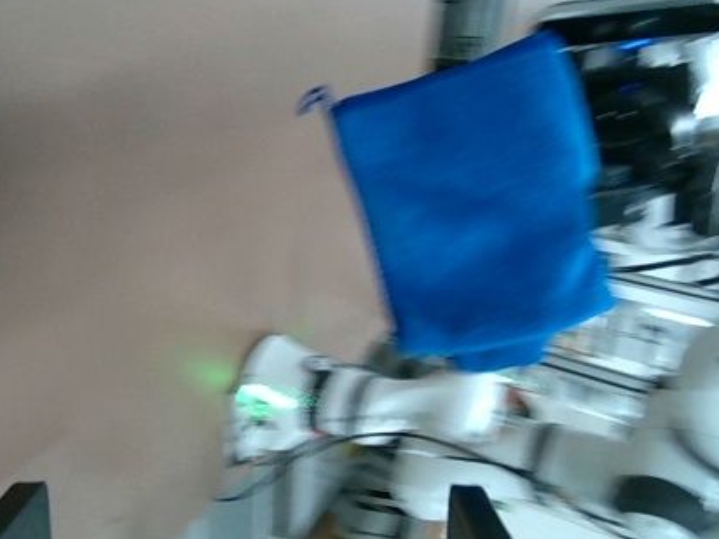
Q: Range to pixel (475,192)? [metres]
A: Roughly 0.275 m.
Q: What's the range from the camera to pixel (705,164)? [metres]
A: 0.432 m, roughly.
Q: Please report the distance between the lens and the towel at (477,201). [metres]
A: Looks like 0.276 m.
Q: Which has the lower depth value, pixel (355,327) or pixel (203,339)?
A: Pixel (203,339) is closer to the camera.
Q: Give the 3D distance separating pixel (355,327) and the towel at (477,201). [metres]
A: It's about 1.323 m.
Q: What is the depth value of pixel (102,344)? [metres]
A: It's about 0.789 m away.
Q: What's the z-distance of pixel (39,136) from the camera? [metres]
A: Its depth is about 0.636 m.
